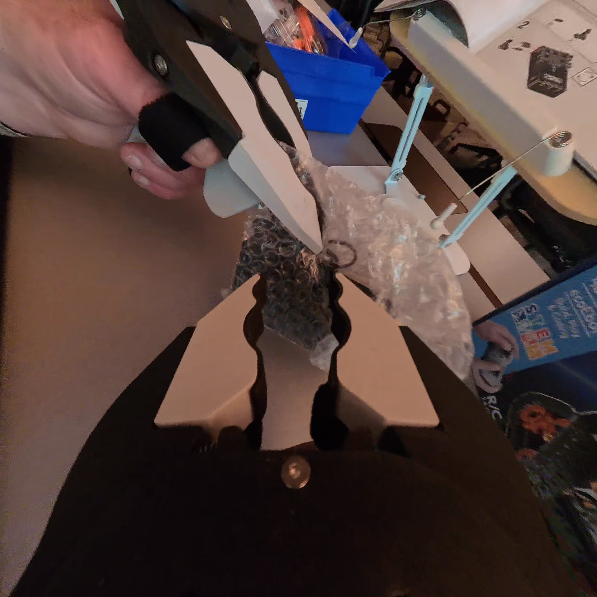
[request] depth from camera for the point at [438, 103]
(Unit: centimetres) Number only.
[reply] 209.9
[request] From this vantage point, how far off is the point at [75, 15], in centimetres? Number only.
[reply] 11.0
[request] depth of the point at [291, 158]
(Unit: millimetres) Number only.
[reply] 133
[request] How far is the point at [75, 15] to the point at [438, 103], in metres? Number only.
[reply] 2.800
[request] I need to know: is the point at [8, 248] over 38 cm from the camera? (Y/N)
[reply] N
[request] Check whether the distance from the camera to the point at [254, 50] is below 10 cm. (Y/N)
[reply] N
